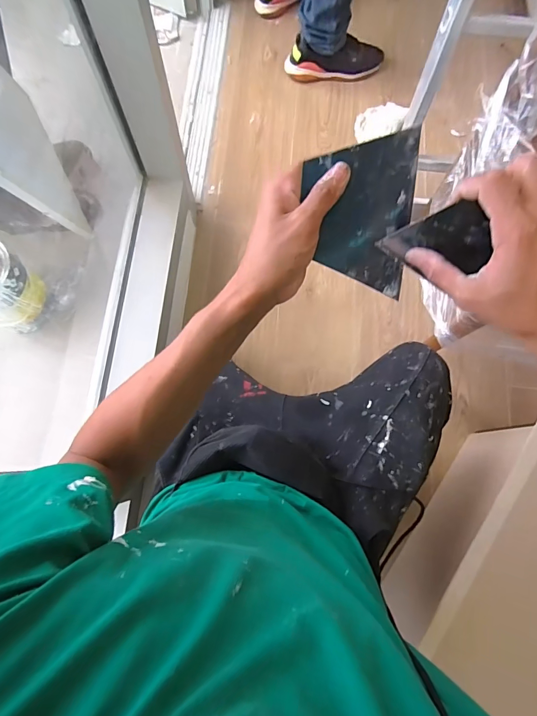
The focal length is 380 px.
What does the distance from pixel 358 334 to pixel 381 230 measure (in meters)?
0.690

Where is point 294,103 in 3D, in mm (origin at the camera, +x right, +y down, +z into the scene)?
(80, -788, 1183)

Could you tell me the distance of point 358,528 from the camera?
535mm

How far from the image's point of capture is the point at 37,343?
1.060 metres

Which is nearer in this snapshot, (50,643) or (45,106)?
(50,643)

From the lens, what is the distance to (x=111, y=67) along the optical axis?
0.676 metres

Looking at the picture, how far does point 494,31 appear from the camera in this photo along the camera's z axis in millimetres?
739

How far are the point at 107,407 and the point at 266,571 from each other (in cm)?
20.5

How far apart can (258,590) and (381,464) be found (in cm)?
35.9

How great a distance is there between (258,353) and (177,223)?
0.372 m

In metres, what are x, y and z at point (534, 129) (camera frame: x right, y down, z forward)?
(0.447, -0.385, 0.642)

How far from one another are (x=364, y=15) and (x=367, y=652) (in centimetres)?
172.7

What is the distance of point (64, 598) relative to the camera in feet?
0.699

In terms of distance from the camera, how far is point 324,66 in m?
1.187

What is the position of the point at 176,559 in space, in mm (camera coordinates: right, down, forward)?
(-69, 150, 285)

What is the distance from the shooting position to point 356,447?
24.10 inches

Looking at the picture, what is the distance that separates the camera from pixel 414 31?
126.9 cm

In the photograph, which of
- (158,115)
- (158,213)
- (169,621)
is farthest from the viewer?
(158,213)

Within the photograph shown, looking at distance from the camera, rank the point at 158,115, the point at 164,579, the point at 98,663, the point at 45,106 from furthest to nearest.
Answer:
the point at 45,106 → the point at 158,115 → the point at 164,579 → the point at 98,663

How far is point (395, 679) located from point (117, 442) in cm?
28.2

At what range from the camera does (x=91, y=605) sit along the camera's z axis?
0.215m

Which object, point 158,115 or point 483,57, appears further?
point 483,57

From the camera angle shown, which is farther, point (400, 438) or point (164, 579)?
point (400, 438)
